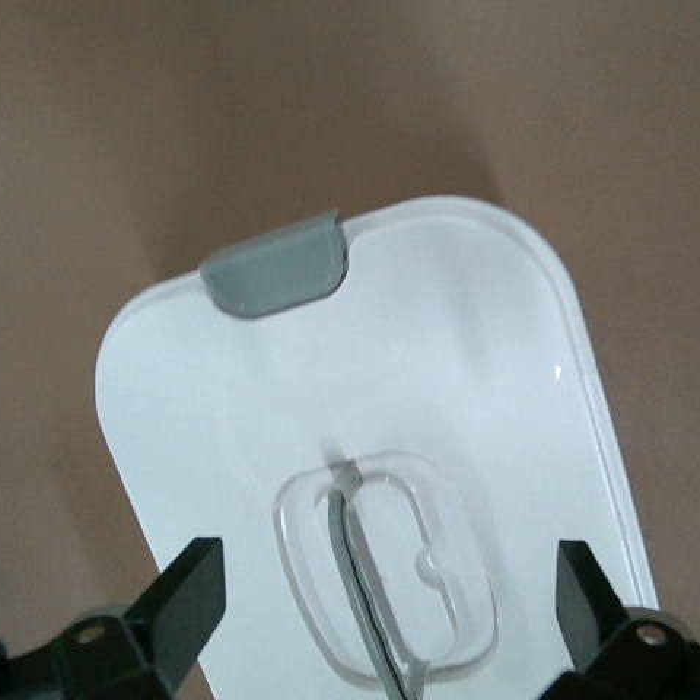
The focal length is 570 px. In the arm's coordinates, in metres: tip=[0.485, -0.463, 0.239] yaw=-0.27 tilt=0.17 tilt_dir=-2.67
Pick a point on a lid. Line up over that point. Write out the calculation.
Lid: at (400, 429)
Spot straight below the gripper: (426, 459)
Offset right in the picture: about -0.011 m
Offset up in the picture: about 0.014 m
Picture right, in the arm's axes = (cos(yaw), sin(yaw)) = (cos(-0.27), sin(-0.27)) = (0.964, -0.267)
Picture up, in the arm's axes = (-sin(yaw), cos(yaw)) = (0.267, 0.964)
Move = offset right * picture right + offset up * picture up = -0.011 * (0.964, -0.267) + 0.014 * (0.267, 0.964) = (-0.007, 0.016) m
Goal = tip + move = (0.485, -0.463) + (-0.007, 0.016) = (0.478, -0.447) m
Distance to move = sqrt((-0.007)^2 + 0.016^2) = 0.017 m
Lined up before moving (within 0.02 m)? 0.017 < 0.02, so yes
